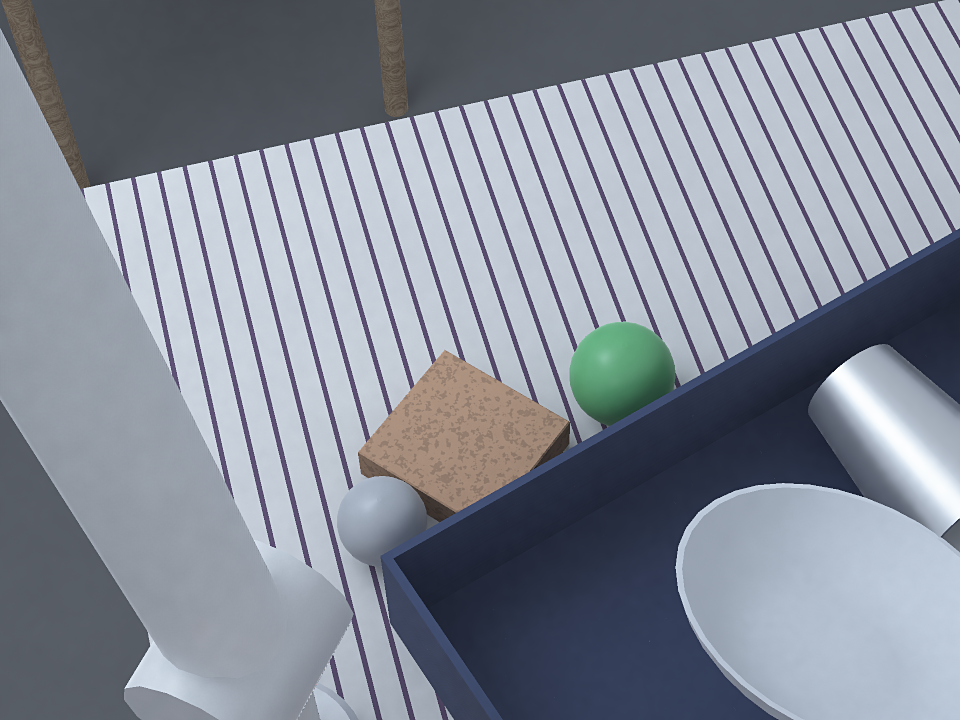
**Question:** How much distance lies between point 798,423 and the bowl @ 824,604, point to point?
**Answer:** roughly 14.5cm

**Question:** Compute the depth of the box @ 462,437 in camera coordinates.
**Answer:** I'd estimate 93.8cm.

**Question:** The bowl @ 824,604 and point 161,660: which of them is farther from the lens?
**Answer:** It's the bowl @ 824,604.

